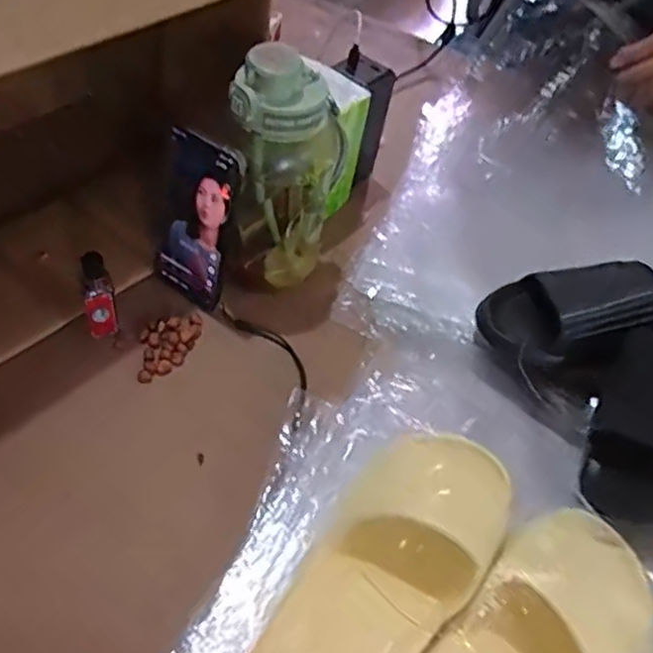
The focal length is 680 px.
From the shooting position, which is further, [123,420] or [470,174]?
[470,174]

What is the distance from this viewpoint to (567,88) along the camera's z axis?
0.761 m

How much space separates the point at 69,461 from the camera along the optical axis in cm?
54.8

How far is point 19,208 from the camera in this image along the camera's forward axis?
24.97 inches

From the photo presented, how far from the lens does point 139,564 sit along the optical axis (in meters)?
0.587

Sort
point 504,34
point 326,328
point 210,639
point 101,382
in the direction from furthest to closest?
1. point 504,34
2. point 326,328
3. point 101,382
4. point 210,639

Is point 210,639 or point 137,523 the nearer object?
point 210,639

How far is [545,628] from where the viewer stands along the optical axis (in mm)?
404

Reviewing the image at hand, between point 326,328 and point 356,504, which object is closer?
point 356,504

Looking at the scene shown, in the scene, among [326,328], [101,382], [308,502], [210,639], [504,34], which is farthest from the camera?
[504,34]

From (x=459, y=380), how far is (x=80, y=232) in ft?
1.273

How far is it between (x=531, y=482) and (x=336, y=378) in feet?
0.621

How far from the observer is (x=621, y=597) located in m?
0.429

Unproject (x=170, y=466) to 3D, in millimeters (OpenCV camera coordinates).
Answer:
(-139, 125, 593)

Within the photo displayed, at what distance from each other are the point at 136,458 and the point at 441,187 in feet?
1.402

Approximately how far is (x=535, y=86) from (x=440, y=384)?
1.279 feet

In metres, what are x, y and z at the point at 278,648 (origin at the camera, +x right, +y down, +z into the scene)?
(-0.030, 0.201, 0.417)

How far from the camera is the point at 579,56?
2.466 ft

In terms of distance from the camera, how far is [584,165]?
2.566 ft

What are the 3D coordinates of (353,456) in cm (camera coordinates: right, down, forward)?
(2.0, 9.9, 51.5)

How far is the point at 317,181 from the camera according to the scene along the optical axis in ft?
1.880

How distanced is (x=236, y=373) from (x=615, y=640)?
0.344 meters

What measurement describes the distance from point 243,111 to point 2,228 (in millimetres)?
269
